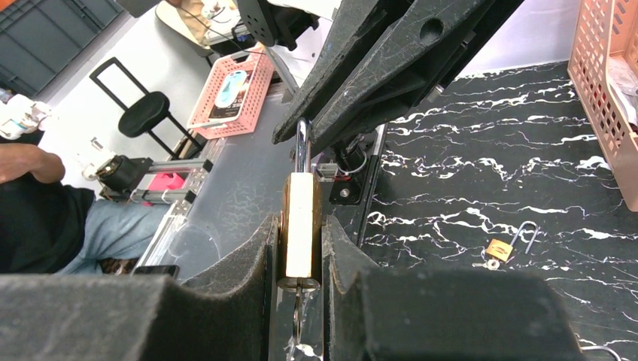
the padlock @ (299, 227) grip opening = 1.4 cm
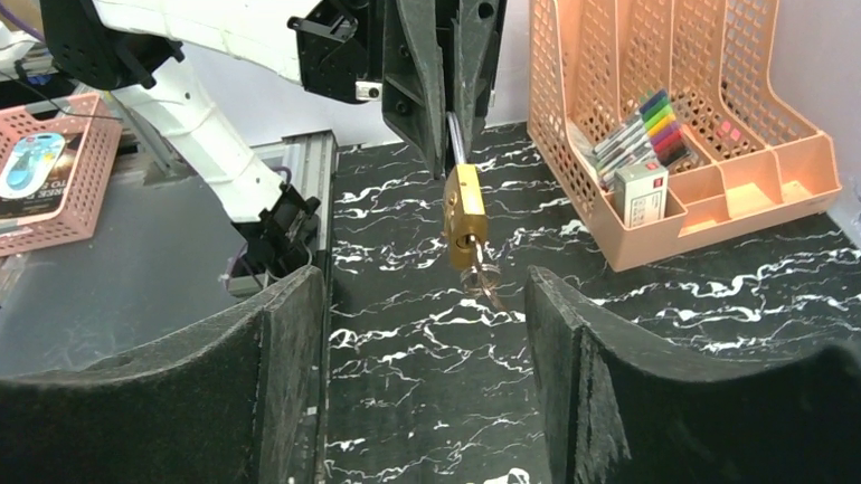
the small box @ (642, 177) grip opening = 6.1 cm
